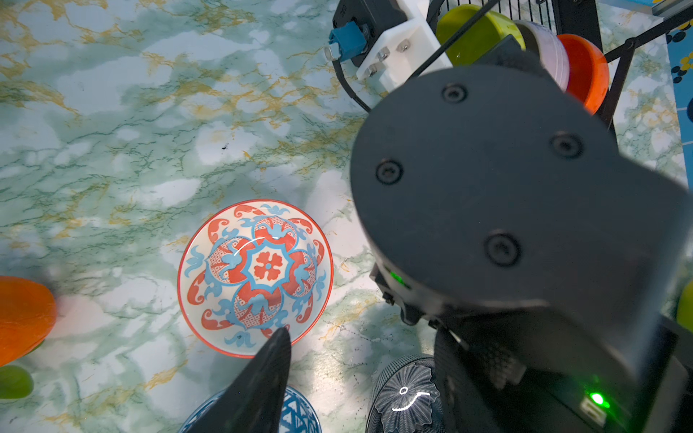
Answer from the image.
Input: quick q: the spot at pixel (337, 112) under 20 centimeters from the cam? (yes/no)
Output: No
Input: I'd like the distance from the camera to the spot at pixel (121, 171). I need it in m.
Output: About 0.234 meters from the camera.
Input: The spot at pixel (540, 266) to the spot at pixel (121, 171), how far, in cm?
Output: It's about 32.7 centimeters.
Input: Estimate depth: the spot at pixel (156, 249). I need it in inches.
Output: Roughly 9.3 inches from the viewpoint.
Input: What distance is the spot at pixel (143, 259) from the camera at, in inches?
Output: Its depth is about 9.2 inches.
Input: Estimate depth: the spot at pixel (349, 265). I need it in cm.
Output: 28.4 centimeters or so.
